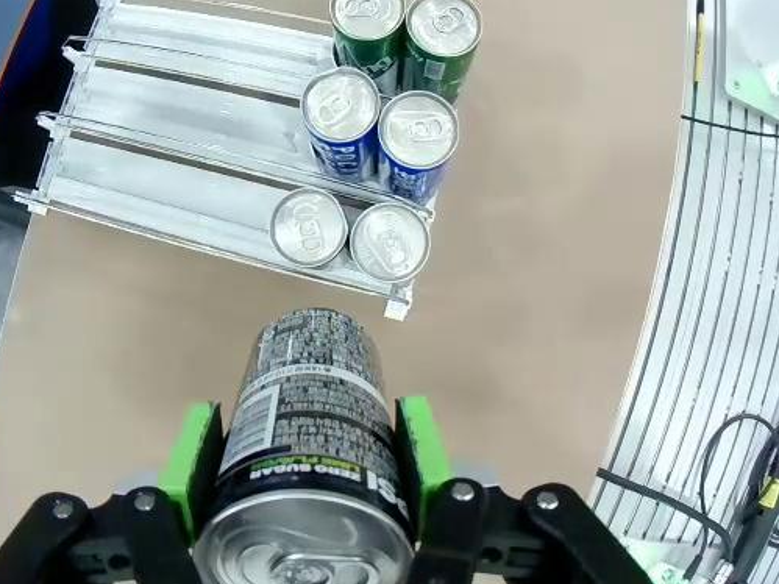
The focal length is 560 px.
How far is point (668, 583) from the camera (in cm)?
49.8
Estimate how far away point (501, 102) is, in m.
0.480
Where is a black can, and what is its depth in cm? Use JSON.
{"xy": [309, 453], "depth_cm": 11.3}
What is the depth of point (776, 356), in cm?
54.3
